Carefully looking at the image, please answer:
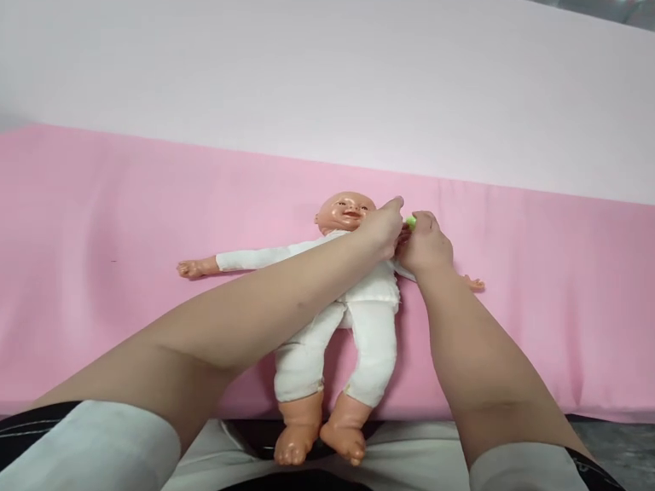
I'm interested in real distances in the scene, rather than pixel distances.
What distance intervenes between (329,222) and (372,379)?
1.035 feet

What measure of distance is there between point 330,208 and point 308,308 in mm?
252

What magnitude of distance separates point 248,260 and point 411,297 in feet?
0.915

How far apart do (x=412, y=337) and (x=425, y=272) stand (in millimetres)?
127

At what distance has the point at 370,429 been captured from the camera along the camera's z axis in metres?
0.518

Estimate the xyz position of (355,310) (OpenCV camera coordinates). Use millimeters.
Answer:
(37, 108, 334)

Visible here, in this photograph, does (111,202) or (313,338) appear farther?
(111,202)

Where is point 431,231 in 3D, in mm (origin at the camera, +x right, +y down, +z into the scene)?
(173, -31, 418)

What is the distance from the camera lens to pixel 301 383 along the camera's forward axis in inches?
11.20

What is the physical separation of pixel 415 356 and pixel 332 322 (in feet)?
0.440

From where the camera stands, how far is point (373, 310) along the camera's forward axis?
0.332 metres

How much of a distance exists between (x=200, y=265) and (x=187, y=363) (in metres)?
0.268

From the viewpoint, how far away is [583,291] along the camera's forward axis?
16.53 inches

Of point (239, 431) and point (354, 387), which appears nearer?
point (354, 387)

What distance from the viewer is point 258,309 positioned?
0.270 m

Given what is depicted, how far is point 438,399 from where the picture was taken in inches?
11.33

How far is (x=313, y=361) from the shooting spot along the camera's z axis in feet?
0.957

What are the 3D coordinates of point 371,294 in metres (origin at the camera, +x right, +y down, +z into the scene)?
(0.061, 0.089, 0.358)

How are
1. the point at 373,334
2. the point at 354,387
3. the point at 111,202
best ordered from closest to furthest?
the point at 354,387 < the point at 373,334 < the point at 111,202

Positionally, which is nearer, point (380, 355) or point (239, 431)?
point (380, 355)

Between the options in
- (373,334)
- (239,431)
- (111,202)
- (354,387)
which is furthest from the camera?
(111,202)

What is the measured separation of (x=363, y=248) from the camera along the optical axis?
1.070ft

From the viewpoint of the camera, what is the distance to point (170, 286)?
1.553 ft
